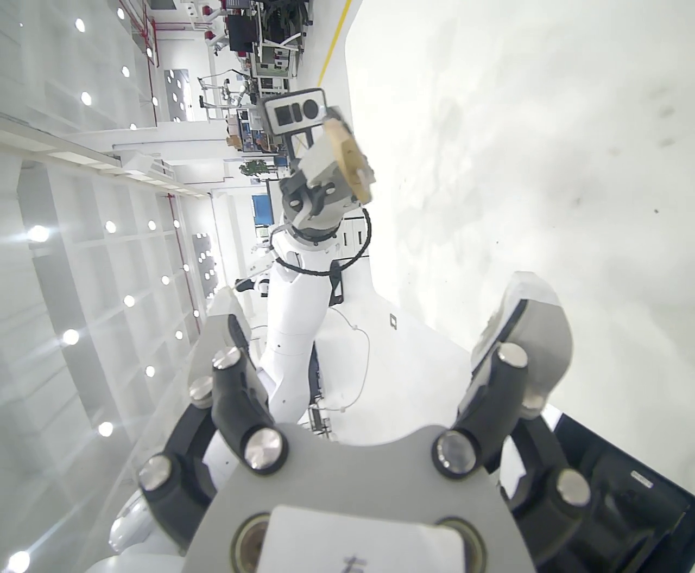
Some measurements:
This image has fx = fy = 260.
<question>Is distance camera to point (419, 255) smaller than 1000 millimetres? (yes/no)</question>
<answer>yes</answer>
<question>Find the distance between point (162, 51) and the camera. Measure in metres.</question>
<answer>roughly 5.509 metres</answer>
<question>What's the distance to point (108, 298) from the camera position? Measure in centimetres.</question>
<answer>roughly 438.5 centimetres</answer>
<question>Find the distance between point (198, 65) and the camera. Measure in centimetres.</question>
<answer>roughly 561.4 centimetres</answer>
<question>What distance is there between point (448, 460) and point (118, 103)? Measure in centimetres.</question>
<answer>roughly 761.6 centimetres</answer>
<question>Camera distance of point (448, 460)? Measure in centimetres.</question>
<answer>roughly 6.1 centimetres</answer>
